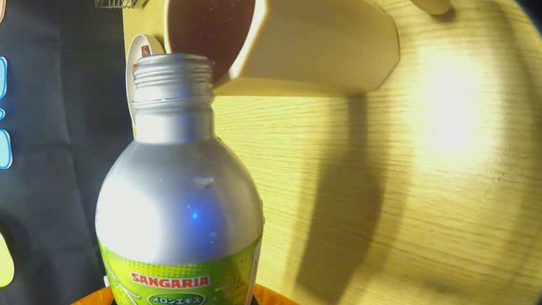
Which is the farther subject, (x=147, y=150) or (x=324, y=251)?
(x=324, y=251)

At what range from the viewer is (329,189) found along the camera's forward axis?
19.1 centimetres

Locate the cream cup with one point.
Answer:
(301, 25)

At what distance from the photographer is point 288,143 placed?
219 millimetres

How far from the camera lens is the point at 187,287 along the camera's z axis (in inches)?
2.91

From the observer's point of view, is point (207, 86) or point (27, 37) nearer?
point (207, 86)

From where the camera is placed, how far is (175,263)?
7.1 centimetres

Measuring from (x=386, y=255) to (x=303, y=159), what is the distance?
0.334 feet

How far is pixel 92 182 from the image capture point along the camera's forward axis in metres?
0.569

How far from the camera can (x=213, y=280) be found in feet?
0.257

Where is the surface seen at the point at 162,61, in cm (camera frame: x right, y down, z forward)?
(-3.2, -3.4, 7.6)

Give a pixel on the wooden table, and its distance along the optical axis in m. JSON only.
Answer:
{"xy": [417, 202], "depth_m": 0.140}

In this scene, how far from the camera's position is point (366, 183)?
6.59 inches

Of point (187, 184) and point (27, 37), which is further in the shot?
point (27, 37)

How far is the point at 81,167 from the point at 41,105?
0.731 ft

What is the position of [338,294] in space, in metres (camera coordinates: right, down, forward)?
(0.064, 0.123, 0.184)

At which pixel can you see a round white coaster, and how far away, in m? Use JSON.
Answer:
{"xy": [136, 51], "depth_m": 0.451}

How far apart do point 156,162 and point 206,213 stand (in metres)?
0.024

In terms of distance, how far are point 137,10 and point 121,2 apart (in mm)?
71

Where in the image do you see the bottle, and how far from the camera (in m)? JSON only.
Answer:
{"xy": [180, 219], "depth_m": 0.072}

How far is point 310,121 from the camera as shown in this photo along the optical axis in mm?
199
